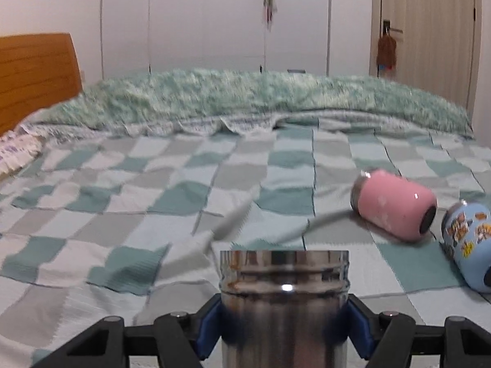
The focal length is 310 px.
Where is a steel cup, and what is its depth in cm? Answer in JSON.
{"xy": [284, 313], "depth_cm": 11.1}
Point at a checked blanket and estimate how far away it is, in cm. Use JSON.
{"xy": [165, 207], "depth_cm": 49.3}
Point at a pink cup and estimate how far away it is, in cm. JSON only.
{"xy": [394, 215], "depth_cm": 40.3}
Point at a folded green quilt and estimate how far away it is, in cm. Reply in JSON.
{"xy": [255, 96], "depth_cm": 98.6}
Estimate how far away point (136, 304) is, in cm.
28.4
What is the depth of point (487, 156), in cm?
76.3
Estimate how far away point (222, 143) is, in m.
0.803
